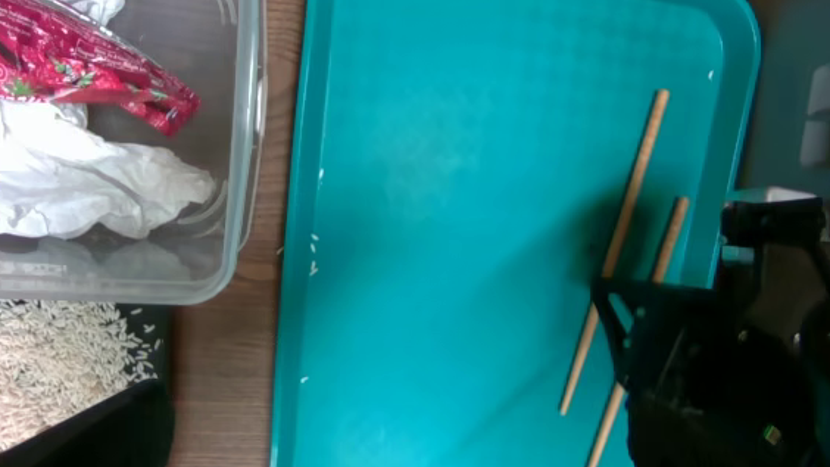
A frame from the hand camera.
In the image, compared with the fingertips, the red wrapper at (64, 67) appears higher.
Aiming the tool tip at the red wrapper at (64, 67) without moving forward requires 0.15 m left and 0.05 m up.
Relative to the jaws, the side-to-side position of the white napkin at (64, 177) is 0.17 m left.
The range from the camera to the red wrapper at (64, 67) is 0.22 m.
